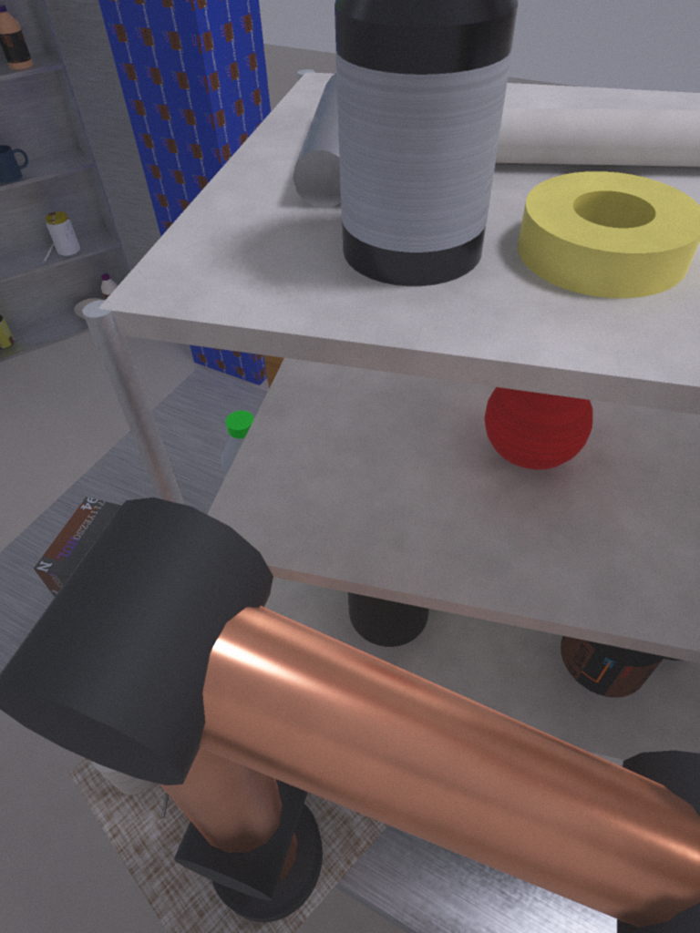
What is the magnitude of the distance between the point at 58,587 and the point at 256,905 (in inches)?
13.11

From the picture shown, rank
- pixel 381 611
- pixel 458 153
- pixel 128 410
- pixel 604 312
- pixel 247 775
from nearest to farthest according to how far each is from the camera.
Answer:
1. pixel 458 153
2. pixel 604 312
3. pixel 128 410
4. pixel 247 775
5. pixel 381 611

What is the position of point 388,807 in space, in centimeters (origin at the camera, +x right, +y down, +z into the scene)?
(1.4, 12.6, 23.1)

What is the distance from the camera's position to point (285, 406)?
45.3cm

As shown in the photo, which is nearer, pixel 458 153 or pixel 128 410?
pixel 458 153

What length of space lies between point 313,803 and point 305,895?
8.0 cm

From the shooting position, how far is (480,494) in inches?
15.52

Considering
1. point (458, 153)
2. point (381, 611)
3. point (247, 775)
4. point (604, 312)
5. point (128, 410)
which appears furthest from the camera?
point (381, 611)

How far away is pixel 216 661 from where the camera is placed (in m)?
0.22

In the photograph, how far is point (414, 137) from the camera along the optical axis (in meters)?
0.21

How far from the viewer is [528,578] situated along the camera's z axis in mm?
353

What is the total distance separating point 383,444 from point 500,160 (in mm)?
185

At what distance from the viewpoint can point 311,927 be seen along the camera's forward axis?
1.16 metres

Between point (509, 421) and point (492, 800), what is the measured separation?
21.0 centimetres

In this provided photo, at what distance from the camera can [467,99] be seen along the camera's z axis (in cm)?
20.3

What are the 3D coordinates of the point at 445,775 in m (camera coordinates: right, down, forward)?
(0.035, 0.114, 0.231)

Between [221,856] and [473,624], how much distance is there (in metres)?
0.25

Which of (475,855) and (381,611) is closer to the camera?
(475,855)

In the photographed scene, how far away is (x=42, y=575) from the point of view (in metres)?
0.60

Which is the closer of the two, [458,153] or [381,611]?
[458,153]

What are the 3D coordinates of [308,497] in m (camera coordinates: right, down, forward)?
(-0.026, 0.020, 0.395)

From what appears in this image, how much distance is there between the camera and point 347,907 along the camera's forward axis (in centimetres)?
118.1

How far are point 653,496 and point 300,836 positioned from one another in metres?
0.41
